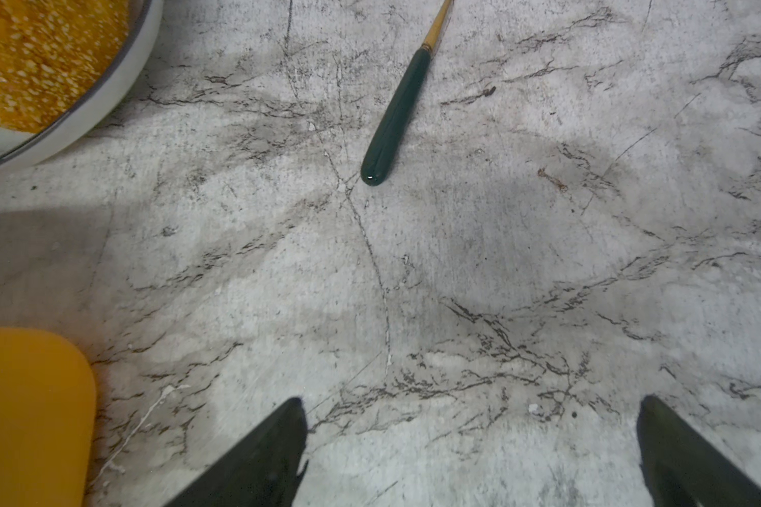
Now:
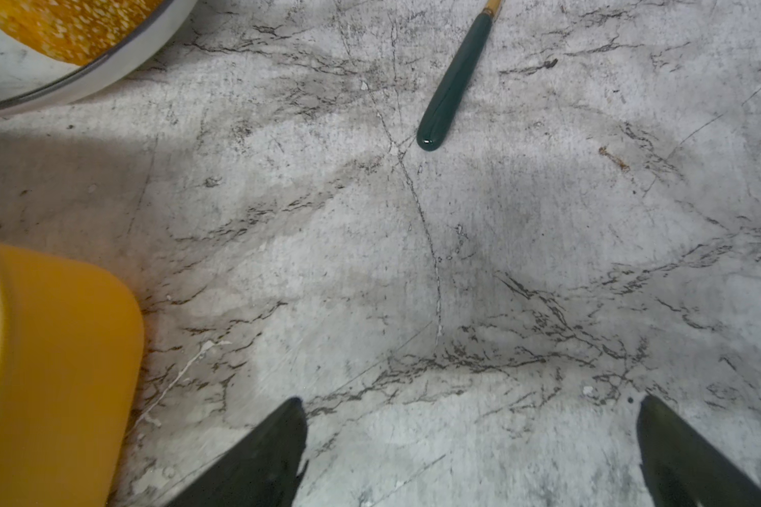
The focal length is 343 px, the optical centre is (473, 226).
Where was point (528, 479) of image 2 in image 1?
[477, 500]
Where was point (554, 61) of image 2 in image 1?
[492, 88]
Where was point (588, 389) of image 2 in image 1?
[533, 407]
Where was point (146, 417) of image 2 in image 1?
[110, 464]
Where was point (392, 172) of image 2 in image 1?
[340, 208]
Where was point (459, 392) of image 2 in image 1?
[409, 419]
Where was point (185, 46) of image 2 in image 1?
[140, 101]
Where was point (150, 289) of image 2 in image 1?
[112, 340]
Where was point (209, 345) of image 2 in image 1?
[169, 390]
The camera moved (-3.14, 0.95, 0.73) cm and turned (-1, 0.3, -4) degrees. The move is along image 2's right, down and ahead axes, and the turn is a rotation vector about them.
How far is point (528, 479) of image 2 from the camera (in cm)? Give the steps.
Same point in image 1: (477, 500)
Lens distortion: small, but non-square pixels can throw off triangulation
Depth ≈ 15.2 cm
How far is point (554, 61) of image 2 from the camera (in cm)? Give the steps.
Same point in image 1: (492, 88)
Lens distortion: small, but non-square pixels can throw off triangulation
Depth ≈ 20.3 cm
